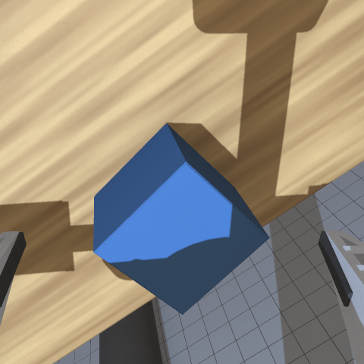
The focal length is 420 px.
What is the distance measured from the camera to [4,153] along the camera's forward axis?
0.13m

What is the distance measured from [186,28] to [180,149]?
3.9cm

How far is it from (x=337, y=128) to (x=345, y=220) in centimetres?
50.0

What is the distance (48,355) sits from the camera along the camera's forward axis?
17.0 cm

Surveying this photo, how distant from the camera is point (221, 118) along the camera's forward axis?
14.2 cm

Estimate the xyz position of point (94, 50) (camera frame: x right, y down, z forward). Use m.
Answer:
(-0.026, -0.039, 0.126)

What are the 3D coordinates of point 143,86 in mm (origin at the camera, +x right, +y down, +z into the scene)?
(-12, -30, 133)

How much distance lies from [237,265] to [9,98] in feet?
0.28

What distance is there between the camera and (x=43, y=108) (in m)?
0.13

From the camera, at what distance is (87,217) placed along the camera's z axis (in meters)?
0.15

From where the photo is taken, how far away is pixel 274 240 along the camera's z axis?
0.67 m

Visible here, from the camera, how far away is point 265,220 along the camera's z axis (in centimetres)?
16.2

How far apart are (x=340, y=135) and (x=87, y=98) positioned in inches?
3.52

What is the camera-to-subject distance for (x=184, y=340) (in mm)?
612

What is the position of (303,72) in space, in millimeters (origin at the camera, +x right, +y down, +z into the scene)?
(40, -36, 141)

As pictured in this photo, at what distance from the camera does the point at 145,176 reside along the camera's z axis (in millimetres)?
122
